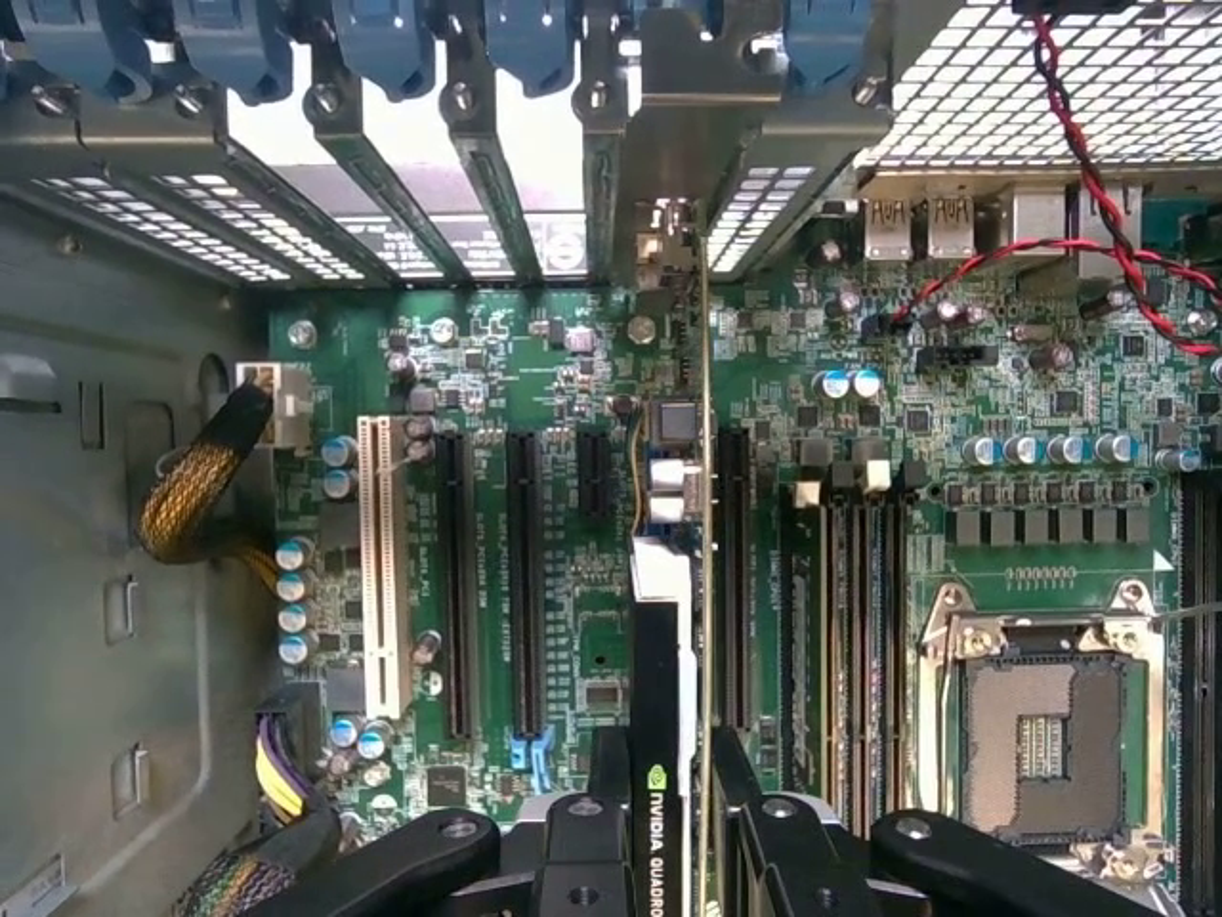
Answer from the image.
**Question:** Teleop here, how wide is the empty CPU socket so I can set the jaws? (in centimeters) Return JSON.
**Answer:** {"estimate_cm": 5.0}

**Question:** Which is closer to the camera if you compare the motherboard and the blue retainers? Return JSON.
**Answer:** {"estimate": "blue retainers"}

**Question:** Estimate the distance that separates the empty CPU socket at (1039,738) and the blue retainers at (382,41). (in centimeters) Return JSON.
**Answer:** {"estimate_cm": 25.0}

